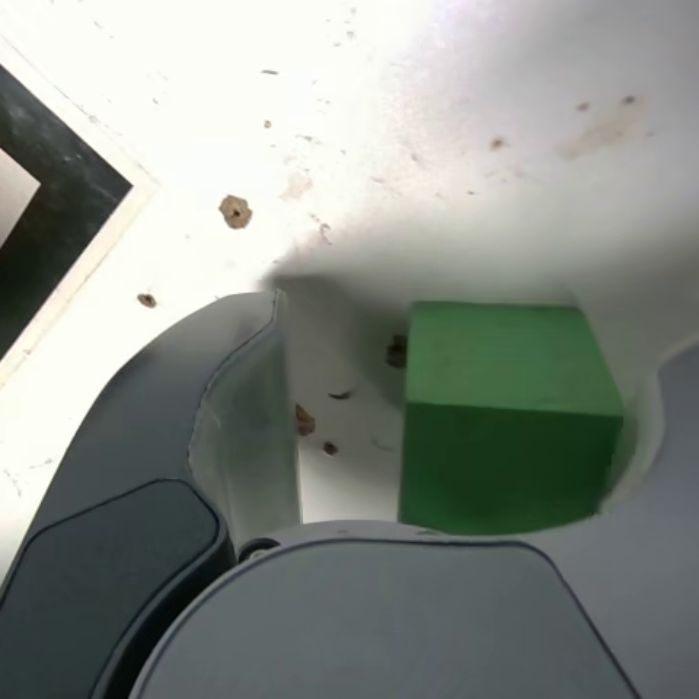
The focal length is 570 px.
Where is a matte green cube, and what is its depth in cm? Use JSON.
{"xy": [511, 423], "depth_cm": 10.7}
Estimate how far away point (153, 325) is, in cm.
16.3
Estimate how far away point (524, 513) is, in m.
0.115
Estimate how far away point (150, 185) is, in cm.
13.9
